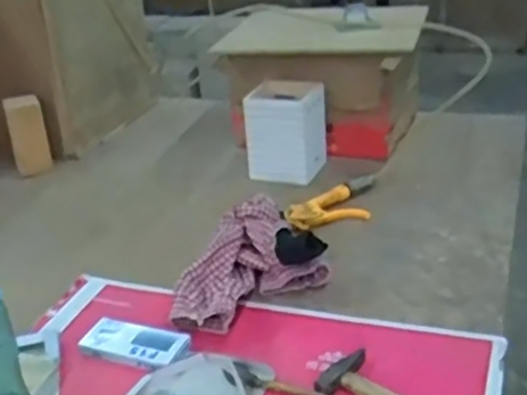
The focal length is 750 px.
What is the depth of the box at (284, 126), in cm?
127.4
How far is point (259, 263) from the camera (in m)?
0.940
